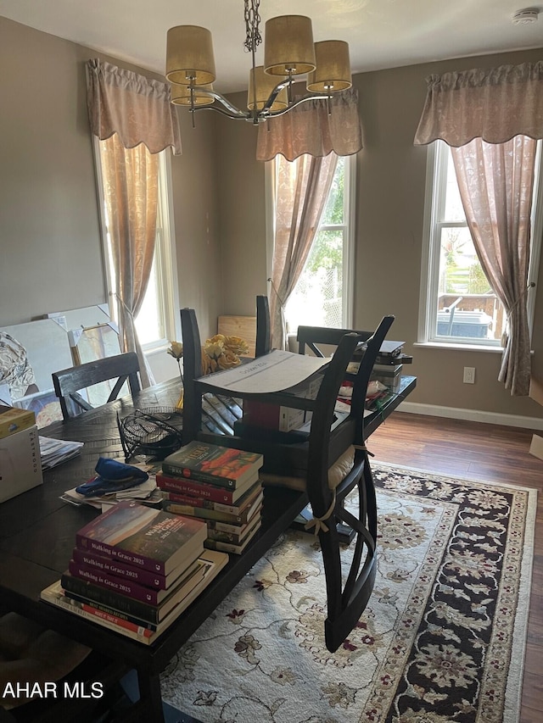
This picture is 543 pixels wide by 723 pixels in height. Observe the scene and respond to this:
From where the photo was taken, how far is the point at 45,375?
9.55 feet

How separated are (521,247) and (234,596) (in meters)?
2.85

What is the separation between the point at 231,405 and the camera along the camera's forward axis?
1921 mm

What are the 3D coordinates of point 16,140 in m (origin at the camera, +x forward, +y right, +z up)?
(2.75, -1.36, 1.18)

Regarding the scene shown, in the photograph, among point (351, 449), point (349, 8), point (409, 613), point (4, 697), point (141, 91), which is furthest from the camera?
point (141, 91)

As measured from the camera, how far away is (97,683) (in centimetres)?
102

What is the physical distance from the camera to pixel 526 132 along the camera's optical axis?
10.6ft

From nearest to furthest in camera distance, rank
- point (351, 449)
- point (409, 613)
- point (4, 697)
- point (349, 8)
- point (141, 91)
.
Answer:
point (4, 697), point (351, 449), point (409, 613), point (349, 8), point (141, 91)

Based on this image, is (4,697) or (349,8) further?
(349,8)

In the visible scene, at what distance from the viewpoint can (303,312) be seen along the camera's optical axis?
4.35 metres

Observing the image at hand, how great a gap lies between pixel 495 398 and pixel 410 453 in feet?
3.05

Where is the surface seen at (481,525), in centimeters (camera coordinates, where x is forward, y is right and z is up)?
(249, 102, -79)

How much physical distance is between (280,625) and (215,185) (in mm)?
3618

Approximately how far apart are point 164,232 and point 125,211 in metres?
0.59

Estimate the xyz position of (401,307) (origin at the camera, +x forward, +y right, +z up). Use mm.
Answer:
(3943, 999, 417)

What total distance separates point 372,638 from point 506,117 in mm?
3142

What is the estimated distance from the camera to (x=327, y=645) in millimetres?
1476

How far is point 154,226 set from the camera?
3594 mm

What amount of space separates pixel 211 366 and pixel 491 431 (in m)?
2.57

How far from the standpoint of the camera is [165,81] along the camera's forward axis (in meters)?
3.74

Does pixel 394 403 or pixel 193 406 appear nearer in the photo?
pixel 193 406

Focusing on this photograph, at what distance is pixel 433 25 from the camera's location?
114 inches

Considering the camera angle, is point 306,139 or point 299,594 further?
point 306,139
